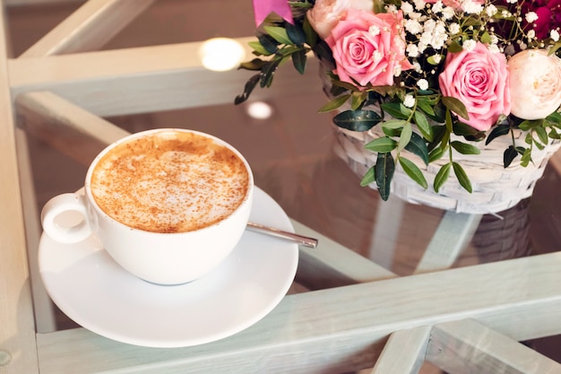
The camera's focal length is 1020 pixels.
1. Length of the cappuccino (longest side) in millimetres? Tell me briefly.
I'd guess 97 mm.
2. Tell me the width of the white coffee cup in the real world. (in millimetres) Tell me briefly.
It's about 92 mm across.
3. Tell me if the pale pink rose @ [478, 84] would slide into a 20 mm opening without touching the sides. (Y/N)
N
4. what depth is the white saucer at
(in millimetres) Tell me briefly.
Its depth is about 605 mm.
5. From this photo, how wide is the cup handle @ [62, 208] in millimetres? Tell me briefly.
Around 27 mm across.
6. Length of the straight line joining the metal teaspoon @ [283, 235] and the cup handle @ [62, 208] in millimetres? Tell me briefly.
It's about 141 mm.
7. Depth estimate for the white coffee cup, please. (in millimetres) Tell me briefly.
598 mm.
